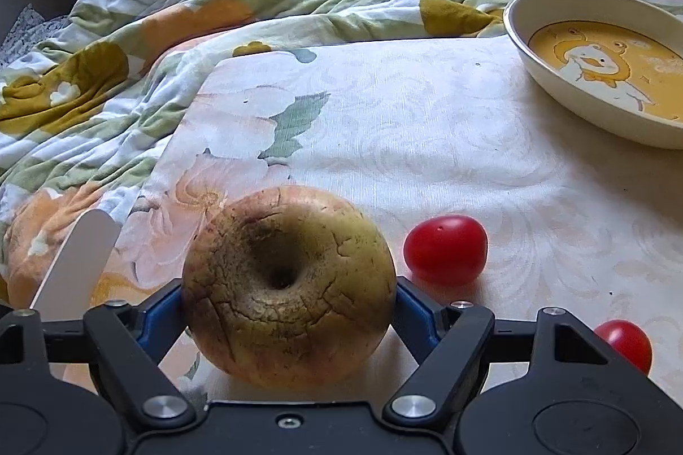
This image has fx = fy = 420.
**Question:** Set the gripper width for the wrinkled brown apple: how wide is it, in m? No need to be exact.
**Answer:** Approximately 0.06 meters.

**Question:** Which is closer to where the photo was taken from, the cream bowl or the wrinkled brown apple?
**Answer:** The nearer one is the wrinkled brown apple.

